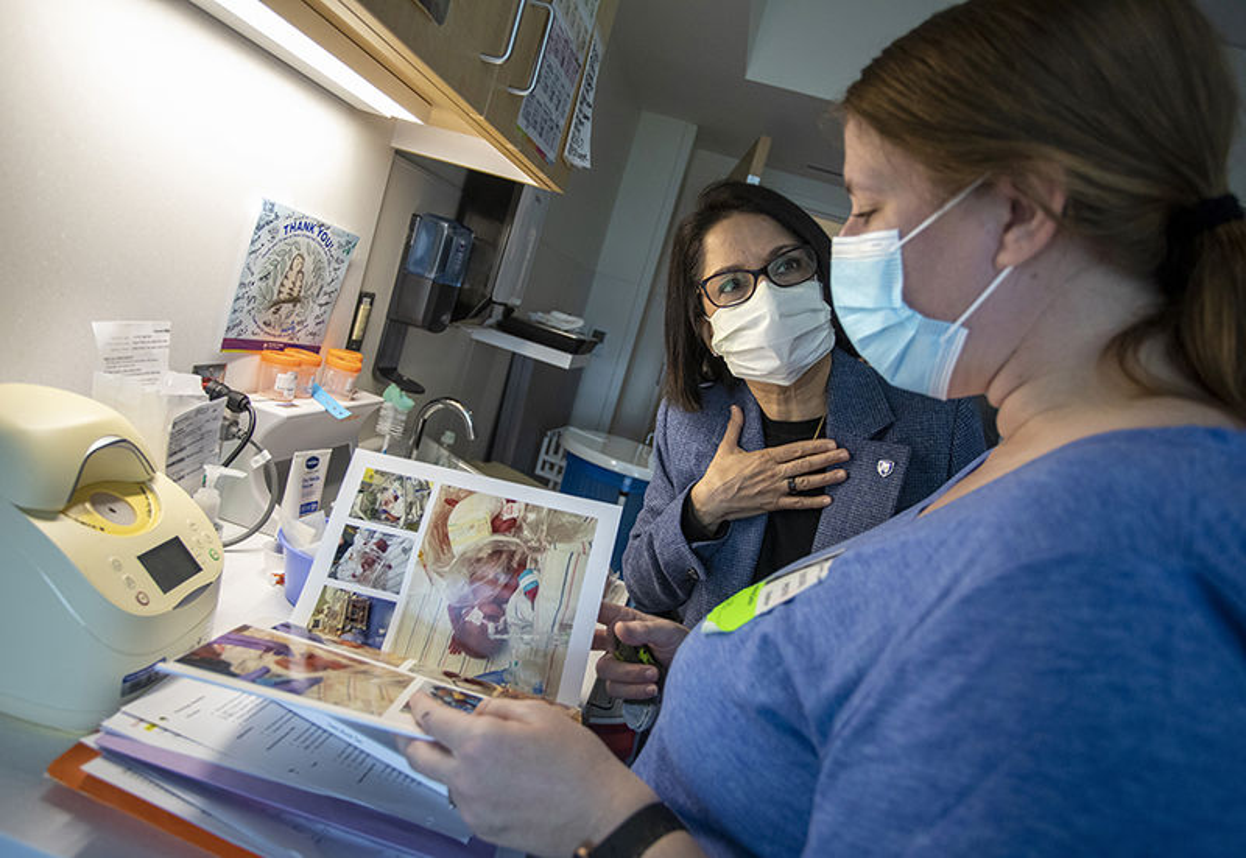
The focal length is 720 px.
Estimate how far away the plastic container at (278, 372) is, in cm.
130.2
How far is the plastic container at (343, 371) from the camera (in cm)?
145.1
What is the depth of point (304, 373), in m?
1.354
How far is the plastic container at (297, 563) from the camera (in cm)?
97.3
